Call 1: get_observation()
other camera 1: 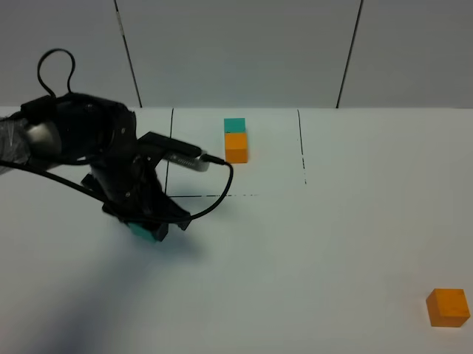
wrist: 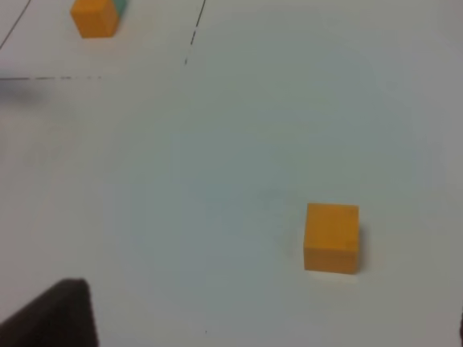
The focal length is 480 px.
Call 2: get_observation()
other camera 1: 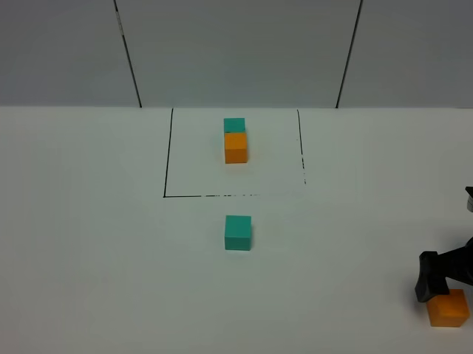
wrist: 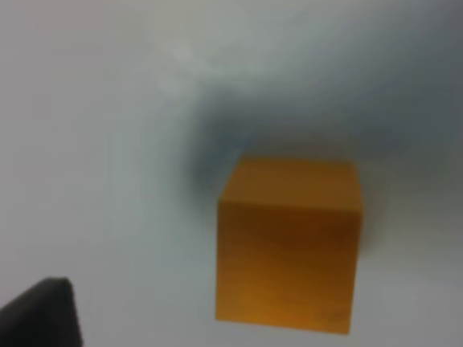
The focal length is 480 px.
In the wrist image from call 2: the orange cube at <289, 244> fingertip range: 2.1 cm
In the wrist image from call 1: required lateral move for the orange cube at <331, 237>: Right
